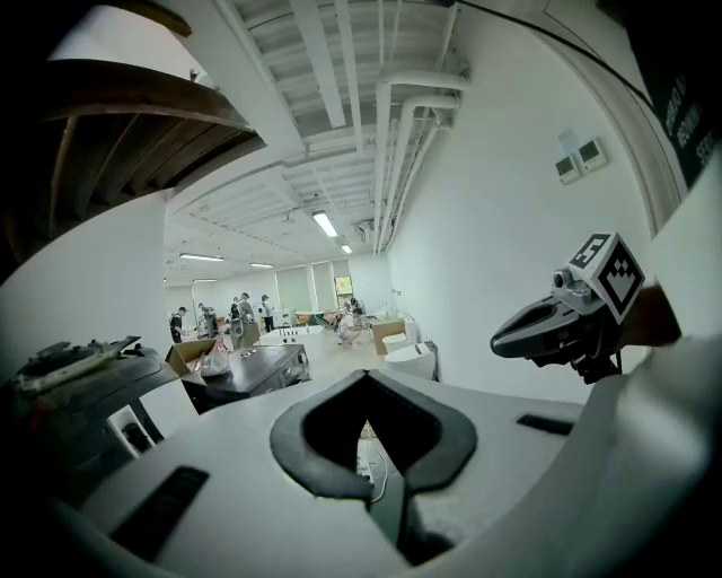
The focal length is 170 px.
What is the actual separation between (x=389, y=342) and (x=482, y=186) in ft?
8.709

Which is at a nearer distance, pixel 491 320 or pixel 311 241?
pixel 491 320

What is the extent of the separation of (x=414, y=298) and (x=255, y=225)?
11.075 feet

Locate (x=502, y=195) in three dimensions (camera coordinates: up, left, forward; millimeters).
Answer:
(475, -726, 680)

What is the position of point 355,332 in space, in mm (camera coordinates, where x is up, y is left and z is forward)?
(-1085, 171, 3986)

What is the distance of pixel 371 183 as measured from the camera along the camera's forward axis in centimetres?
227.4

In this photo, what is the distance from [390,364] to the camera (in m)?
2.116

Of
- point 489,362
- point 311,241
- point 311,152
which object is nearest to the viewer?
point 489,362

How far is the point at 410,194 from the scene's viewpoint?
7.650ft

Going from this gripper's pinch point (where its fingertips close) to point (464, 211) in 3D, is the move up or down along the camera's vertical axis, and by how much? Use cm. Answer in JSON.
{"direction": "up", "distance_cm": 61.3}

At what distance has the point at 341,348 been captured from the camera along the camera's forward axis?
13.171 ft

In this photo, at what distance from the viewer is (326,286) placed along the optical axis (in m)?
5.979

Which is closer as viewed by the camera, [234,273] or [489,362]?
[489,362]

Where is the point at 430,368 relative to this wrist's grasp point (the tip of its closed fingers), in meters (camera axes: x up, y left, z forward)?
(-1.049, -0.899, 1.981)

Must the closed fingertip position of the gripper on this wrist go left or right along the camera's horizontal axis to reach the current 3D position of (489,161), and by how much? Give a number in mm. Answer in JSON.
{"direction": "right", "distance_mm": 685}

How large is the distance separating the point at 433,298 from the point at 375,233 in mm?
2161

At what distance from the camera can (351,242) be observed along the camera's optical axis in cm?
492.2

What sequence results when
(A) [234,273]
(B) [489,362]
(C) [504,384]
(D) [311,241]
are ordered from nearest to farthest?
(C) [504,384], (B) [489,362], (D) [311,241], (A) [234,273]

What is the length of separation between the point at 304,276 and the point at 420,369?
4.963 meters

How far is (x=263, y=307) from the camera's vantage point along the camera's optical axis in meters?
5.315

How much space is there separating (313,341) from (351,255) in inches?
130.06

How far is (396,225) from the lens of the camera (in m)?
3.272

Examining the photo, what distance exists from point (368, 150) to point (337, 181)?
670mm

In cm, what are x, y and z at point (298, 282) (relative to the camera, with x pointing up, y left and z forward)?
(15.0, 228.9, 582.5)

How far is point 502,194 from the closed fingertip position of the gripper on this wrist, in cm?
105.8

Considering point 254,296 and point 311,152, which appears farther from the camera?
point 254,296

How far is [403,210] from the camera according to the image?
290.2cm
